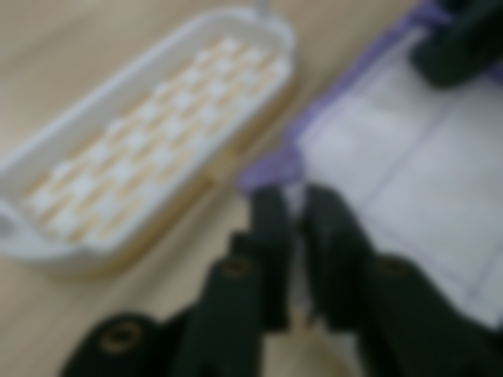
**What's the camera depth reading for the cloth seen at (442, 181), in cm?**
10.7

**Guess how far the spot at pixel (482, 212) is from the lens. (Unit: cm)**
10.1

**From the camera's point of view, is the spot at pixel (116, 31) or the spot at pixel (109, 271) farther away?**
spot at pixel (116, 31)

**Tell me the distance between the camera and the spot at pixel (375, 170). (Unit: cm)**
11.0

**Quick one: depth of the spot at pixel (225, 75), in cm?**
18.2

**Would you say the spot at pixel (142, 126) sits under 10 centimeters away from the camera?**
no

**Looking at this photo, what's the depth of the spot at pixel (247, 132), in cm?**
16.6

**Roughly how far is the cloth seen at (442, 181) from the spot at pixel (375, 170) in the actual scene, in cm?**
2.2

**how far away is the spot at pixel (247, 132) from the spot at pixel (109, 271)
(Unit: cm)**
8.6

